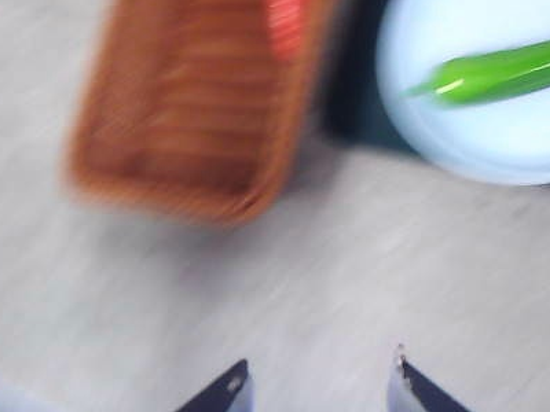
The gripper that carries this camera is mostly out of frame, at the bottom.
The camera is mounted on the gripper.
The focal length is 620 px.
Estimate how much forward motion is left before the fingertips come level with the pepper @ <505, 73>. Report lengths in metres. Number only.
0.297

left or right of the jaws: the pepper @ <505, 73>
right

